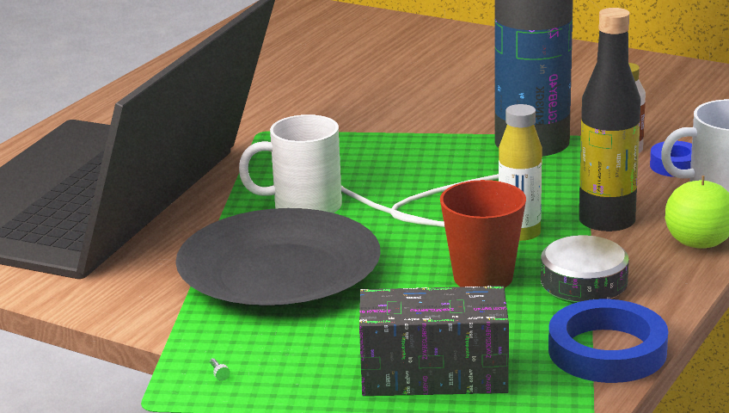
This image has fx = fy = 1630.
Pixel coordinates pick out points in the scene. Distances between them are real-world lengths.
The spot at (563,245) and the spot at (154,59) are 0.80 meters apart.
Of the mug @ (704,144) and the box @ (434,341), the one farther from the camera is the mug.
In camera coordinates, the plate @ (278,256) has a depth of 1.67 meters.
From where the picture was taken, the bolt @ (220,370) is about 1.46 meters away.
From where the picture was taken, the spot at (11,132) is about 3.83 meters away.
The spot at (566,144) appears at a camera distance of 1.89 meters.
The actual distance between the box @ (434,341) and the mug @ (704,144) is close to 0.49 meters.
